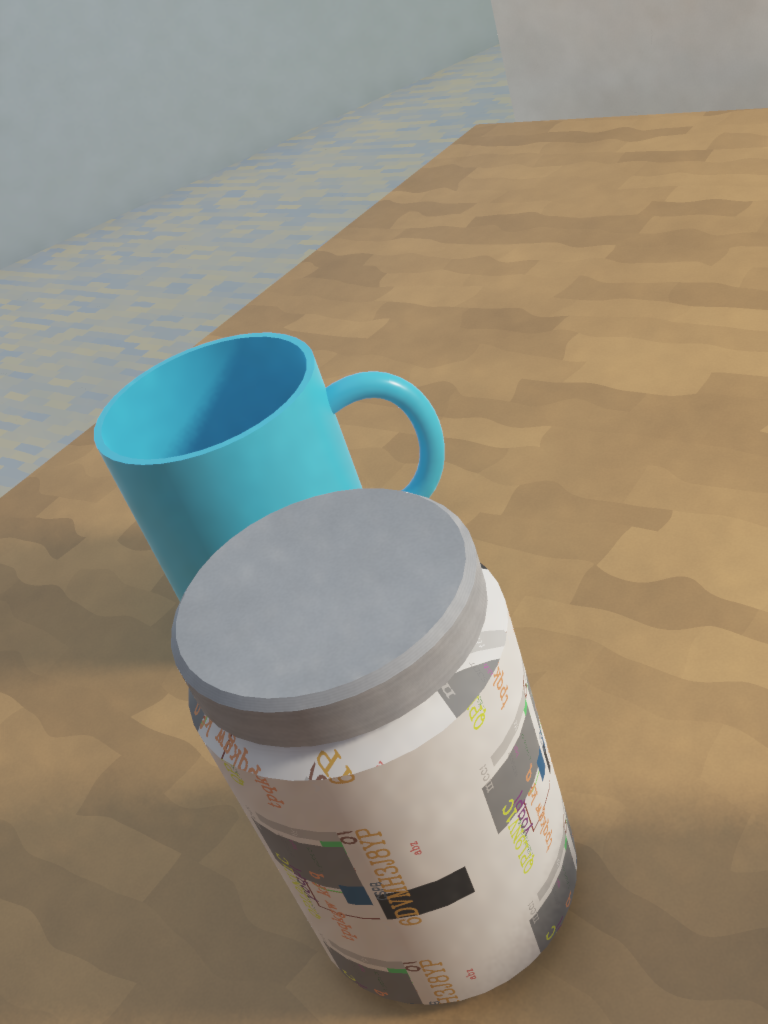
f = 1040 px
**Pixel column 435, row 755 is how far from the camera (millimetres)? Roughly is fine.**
219 millimeters

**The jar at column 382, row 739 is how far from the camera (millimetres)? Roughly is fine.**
216 millimeters

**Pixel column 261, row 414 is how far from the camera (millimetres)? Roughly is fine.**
429 millimeters

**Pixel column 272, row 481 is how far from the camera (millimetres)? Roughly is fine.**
358 millimeters

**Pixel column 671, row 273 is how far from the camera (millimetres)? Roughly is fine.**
554 millimeters

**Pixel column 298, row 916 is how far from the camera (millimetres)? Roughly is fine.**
309 millimeters

